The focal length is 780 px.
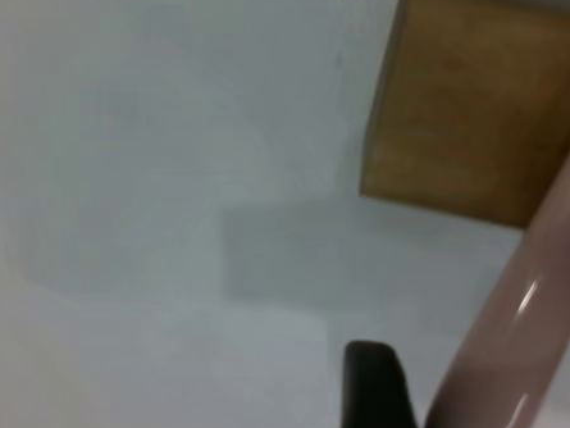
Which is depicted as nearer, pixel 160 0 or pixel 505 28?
pixel 505 28

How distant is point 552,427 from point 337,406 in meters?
0.046

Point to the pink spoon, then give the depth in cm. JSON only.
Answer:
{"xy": [532, 318], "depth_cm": 11.5}

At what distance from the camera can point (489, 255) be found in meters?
0.161

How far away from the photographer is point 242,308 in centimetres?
17.3

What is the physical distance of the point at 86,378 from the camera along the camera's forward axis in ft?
0.607

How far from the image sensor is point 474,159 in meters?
0.126

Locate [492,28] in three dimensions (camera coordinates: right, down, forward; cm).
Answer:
(3.1, -2.8, 11.9)

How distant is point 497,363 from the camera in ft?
0.376

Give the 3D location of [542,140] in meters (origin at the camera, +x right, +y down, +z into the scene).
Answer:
(0.040, -0.011, 0.123)

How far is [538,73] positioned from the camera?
0.394 ft

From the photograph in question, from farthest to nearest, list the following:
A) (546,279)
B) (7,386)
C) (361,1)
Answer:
(7,386) → (361,1) → (546,279)

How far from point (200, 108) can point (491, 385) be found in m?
0.077

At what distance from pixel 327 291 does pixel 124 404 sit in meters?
0.058

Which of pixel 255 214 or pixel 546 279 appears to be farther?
pixel 255 214

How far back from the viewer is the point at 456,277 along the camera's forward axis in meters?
0.164

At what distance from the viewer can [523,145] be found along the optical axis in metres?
0.124

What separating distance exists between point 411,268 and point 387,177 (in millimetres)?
41
